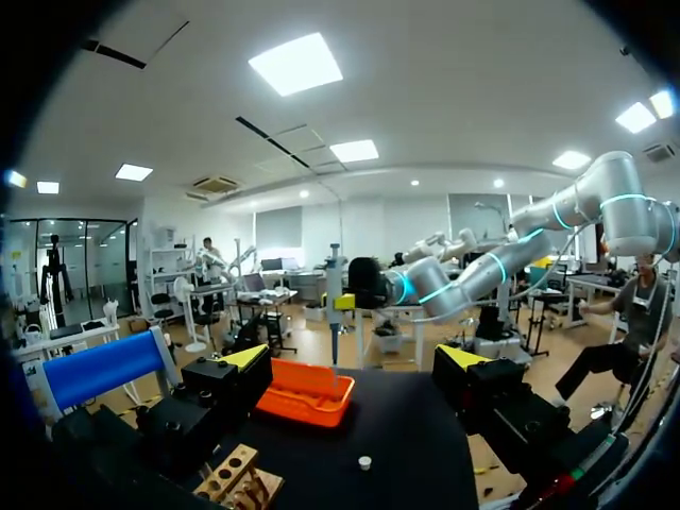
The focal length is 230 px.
The range from the camera to the pipette at column 332, row 320 is 0.40 meters.
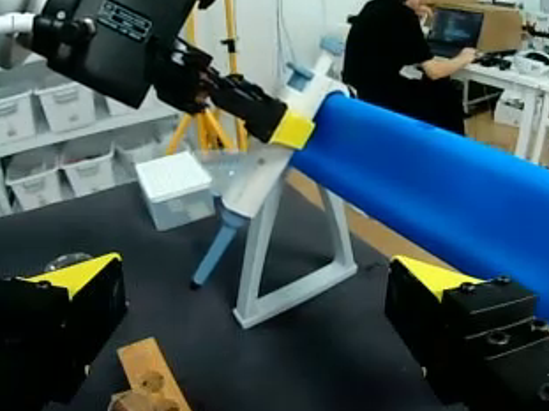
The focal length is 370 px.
The range from the camera to pixel column 270, row 11 is 2.33 meters.
